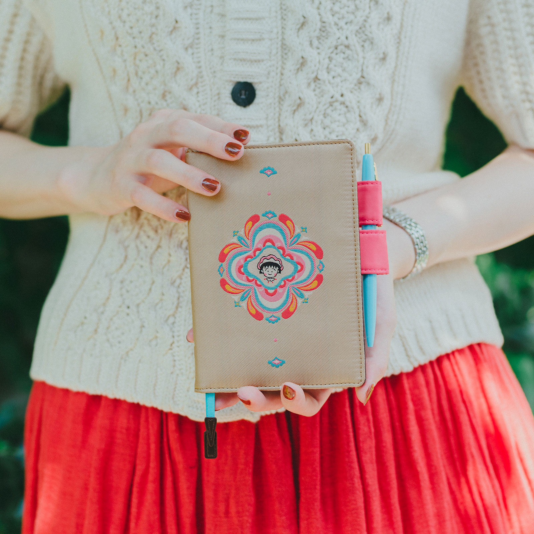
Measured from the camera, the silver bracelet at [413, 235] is 47 cm away.
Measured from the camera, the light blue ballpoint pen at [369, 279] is 41 cm away.
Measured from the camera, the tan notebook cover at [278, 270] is 41 cm away.
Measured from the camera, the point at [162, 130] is 42 cm away.
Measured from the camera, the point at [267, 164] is 40 cm away.
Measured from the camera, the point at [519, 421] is 51 cm away.
